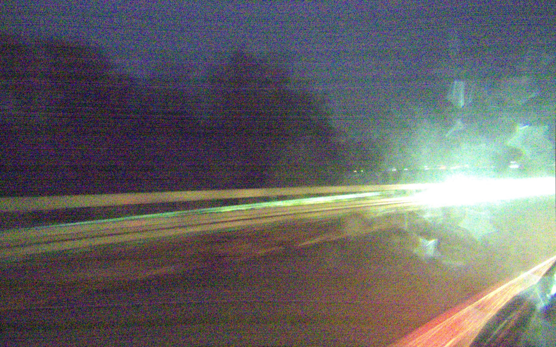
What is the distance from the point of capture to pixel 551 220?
29.6ft

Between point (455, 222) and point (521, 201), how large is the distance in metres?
8.54

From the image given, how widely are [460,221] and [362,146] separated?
30537 mm

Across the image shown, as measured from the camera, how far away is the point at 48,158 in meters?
27.1

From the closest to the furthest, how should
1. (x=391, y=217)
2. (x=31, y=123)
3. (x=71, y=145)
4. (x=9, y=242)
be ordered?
(x=391, y=217), (x=9, y=242), (x=31, y=123), (x=71, y=145)

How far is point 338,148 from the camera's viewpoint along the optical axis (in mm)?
40512

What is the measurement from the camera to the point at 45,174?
27.6 meters

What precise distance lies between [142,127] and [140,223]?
30.1 metres

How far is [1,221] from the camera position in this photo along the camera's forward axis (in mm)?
3728

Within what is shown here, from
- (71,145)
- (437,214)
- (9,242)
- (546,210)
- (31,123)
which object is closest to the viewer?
(437,214)

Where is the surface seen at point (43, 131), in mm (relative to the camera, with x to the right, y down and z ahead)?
(-20754, -3386, 25874)

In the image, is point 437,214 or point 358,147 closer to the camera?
point 437,214

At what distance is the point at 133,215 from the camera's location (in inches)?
744

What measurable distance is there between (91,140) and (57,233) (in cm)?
1340

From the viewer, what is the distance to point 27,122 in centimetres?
2745

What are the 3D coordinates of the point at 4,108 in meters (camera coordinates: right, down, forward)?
(-25.77, -5.69, 27.46)

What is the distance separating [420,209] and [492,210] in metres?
4.12

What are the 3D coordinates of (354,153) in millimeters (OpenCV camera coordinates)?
(11015, -2247, 39358)

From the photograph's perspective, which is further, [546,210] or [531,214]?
[546,210]

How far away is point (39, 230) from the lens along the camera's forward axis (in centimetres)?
1705

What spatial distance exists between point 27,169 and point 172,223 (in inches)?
722

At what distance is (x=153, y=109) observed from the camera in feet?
127

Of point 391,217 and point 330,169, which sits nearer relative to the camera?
point 391,217
